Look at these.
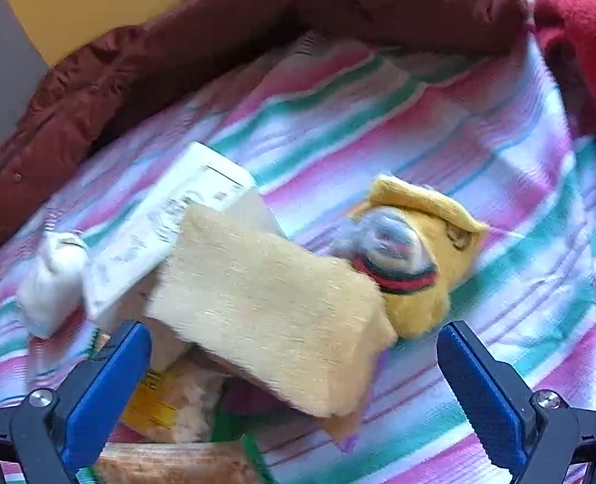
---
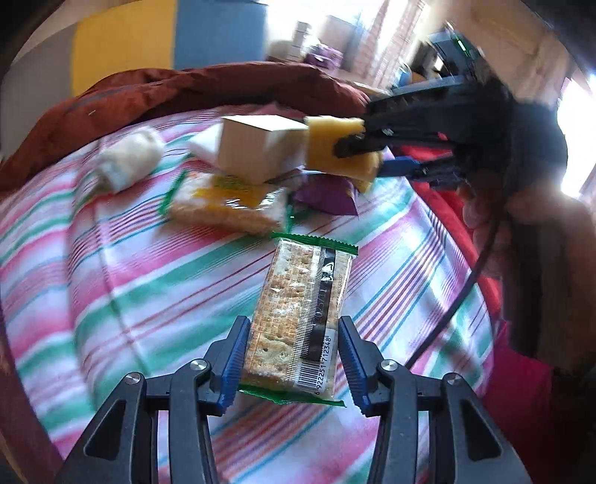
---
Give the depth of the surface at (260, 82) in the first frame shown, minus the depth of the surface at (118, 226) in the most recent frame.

12.1 cm

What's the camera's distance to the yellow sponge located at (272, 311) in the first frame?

9.7 cm

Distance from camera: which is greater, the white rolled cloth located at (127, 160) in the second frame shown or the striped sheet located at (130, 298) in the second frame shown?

The white rolled cloth

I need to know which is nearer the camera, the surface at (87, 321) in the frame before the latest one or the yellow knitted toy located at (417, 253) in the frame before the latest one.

The yellow knitted toy located at (417, 253) in the frame before the latest one

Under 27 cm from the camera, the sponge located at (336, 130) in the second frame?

Yes

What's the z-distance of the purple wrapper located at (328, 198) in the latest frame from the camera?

20.1 cm

